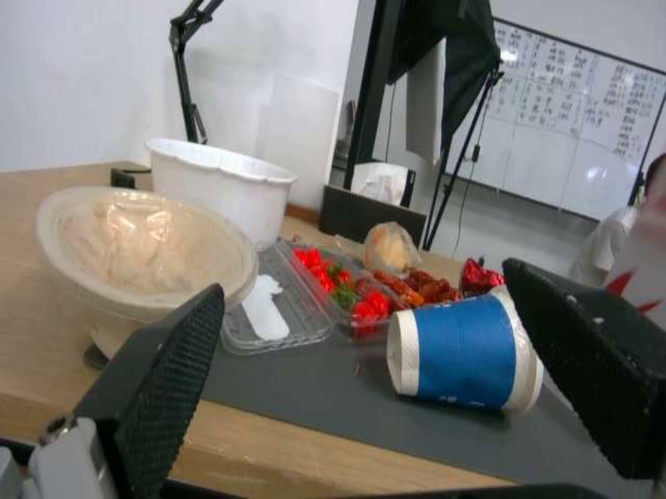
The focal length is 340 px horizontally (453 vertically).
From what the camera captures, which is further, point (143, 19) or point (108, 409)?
point (143, 19)

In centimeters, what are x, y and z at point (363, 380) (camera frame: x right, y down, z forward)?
(2.5, 8.3, 29.7)

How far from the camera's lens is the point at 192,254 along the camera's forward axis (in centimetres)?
32.3

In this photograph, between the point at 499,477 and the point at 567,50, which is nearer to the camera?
the point at 499,477

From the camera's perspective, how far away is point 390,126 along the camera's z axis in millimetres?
2675

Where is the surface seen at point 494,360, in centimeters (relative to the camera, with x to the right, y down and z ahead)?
(12.9, 6.4, 27.4)

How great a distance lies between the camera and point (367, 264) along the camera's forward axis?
0.56 meters

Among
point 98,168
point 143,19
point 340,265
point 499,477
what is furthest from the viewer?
point 143,19

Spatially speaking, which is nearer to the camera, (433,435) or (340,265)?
(433,435)

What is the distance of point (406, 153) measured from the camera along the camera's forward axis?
272.3 centimetres

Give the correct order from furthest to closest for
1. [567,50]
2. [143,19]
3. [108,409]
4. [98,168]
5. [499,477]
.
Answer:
[567,50], [143,19], [98,168], [499,477], [108,409]

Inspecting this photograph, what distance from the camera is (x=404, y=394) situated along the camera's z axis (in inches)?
11.34

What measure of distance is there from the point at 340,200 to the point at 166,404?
64.0cm

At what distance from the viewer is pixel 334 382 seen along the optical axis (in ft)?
0.94

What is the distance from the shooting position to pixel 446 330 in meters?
0.28

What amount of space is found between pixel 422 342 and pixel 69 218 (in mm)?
285

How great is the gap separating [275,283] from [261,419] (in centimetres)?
18.5

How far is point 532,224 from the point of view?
2961 millimetres

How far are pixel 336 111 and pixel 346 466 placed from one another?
2.047 feet

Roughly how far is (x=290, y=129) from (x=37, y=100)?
593 millimetres

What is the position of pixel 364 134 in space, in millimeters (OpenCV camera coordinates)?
(86, -259, 971)

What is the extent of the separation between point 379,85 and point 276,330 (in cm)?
75.2

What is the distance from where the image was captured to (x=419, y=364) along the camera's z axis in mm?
277
